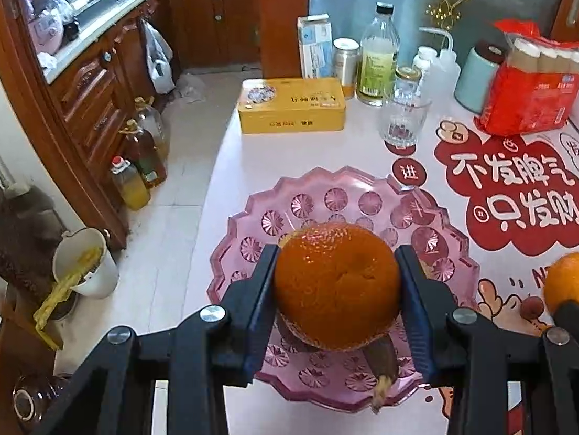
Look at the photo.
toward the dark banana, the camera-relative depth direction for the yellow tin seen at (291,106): closer
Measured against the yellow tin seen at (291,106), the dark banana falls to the right in the image.
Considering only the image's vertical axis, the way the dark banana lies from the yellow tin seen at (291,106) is down.
